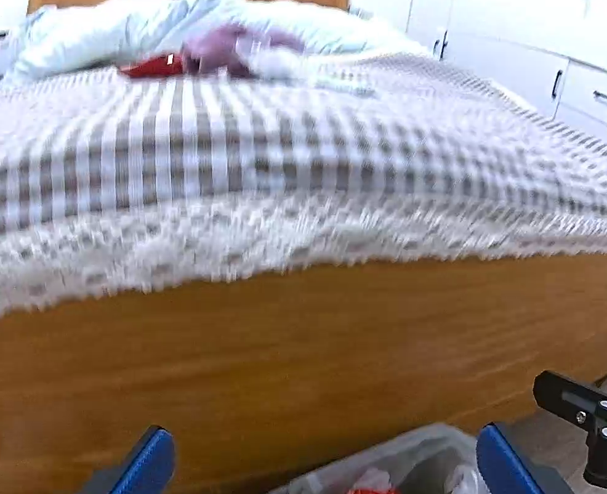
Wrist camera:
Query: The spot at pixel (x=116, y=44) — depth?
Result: Close to 38.8 in.
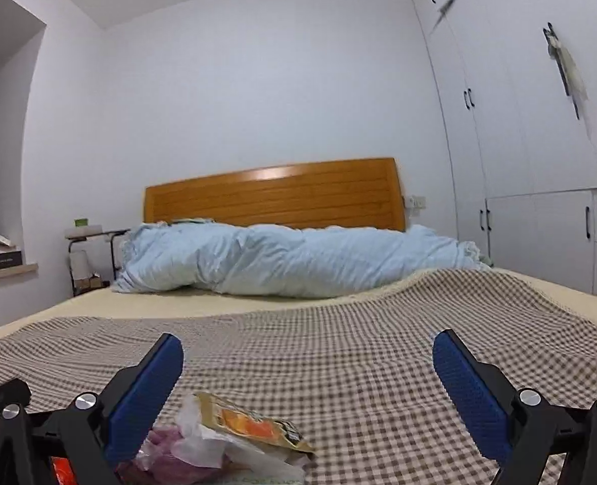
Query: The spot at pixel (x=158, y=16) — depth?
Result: Close to 80.6 in.
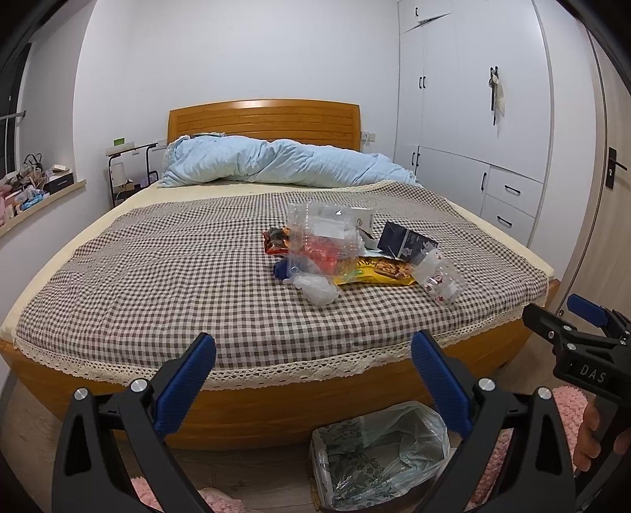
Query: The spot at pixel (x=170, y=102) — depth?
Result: Close to 60.8 in.
